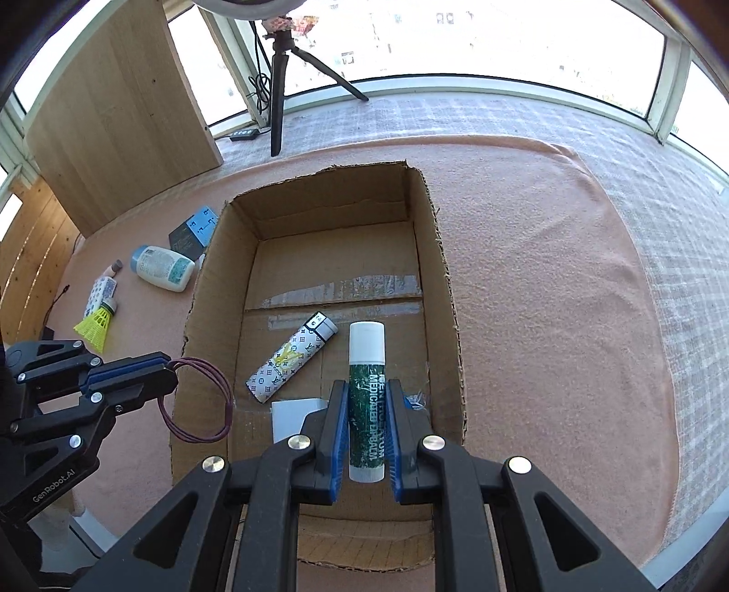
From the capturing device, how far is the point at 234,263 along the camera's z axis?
0.224 meters

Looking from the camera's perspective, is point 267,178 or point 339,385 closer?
point 339,385

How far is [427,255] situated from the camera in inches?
7.40

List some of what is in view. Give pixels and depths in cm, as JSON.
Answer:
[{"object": "patterned lighter", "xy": [292, 360], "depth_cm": 19.7}, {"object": "green lip balm tube", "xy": [366, 364], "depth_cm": 11.6}]

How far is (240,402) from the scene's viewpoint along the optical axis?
0.658 feet

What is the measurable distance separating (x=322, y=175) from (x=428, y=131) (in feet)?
0.677

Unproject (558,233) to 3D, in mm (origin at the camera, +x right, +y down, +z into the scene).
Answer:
(185, -79, 216)

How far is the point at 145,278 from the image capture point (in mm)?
275

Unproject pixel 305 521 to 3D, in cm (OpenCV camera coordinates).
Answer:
(-4.2, 14.1, 15.3)

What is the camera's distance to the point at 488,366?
0.186m

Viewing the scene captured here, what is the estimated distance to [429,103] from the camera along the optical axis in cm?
35.0

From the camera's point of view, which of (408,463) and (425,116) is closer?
(408,463)

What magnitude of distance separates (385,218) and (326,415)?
0.193 metres

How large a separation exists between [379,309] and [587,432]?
192mm

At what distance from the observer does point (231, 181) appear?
338 mm

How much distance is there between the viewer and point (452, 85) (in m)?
0.350

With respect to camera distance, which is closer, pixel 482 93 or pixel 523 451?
pixel 523 451
